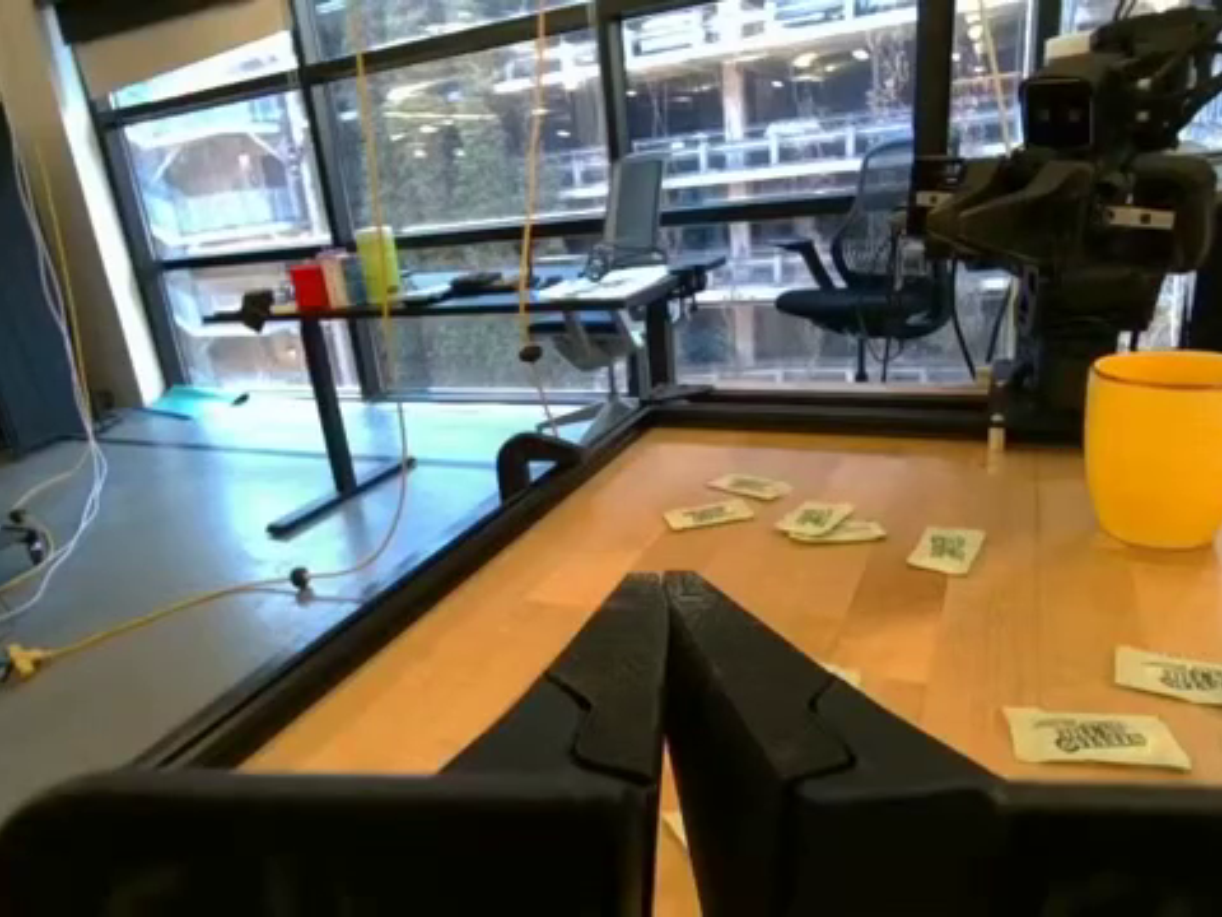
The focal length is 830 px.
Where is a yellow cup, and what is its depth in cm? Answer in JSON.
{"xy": [1179, 403], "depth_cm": 44.9}
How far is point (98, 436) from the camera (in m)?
4.46
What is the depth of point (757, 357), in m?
3.28
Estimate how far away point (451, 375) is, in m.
3.76
